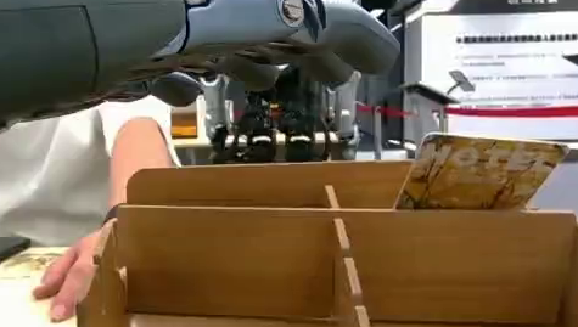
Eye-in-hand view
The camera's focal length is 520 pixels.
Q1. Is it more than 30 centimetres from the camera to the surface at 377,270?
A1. No.

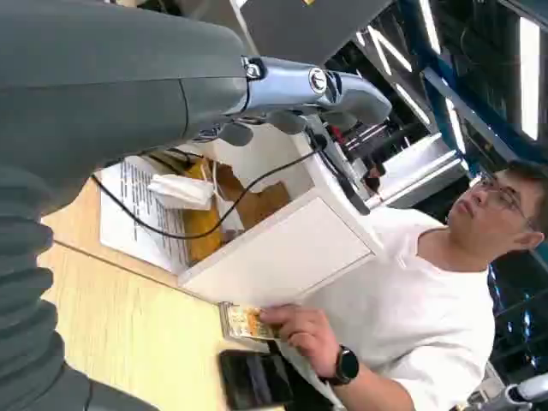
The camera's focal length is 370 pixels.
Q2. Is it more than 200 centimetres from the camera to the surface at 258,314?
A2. No.

